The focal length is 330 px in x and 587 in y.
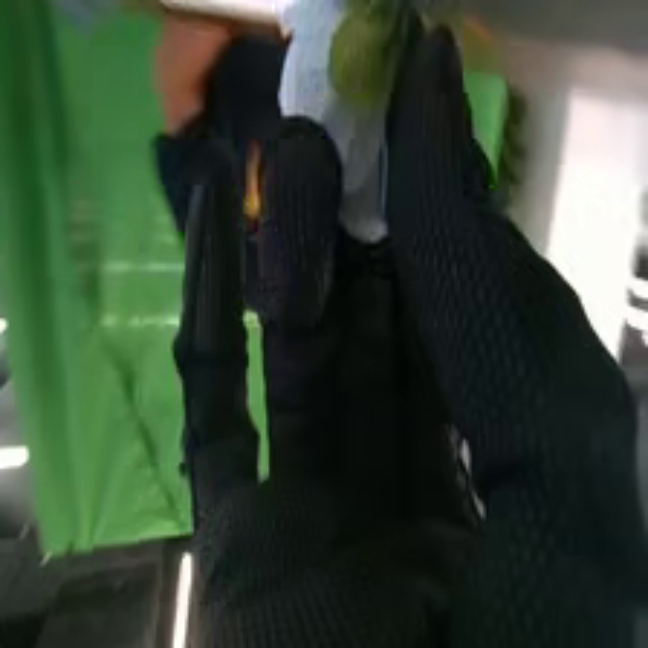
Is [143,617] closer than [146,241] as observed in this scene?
No

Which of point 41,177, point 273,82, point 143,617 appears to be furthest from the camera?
point 143,617

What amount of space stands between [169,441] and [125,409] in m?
0.17

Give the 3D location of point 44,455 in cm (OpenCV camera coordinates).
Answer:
(-98.4, 26.3, 112.9)

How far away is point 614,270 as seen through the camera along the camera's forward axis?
82.07 inches

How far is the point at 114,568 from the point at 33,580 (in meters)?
0.45

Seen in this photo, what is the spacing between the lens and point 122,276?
1.13 m

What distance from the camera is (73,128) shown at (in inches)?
39.93

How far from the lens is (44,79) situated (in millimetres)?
972

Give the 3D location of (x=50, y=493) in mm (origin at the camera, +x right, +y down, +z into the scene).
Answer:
(-988, 345, 1157)

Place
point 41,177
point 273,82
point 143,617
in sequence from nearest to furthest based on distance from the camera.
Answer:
1. point 273,82
2. point 41,177
3. point 143,617

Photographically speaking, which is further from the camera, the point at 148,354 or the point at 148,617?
the point at 148,617

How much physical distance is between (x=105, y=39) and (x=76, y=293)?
1.556ft

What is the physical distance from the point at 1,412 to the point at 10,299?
1845 mm

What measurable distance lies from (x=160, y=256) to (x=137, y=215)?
0.342ft

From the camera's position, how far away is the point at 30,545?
215.5 centimetres

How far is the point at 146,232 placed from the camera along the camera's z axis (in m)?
1.14

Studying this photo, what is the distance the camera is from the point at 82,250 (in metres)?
1.08

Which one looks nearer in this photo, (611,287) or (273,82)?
(273,82)

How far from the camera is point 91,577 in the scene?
211.6cm

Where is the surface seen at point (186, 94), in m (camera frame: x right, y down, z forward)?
(-0.278, -0.254, 0.643)

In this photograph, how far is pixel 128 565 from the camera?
7.252 ft

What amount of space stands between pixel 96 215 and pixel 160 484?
608mm
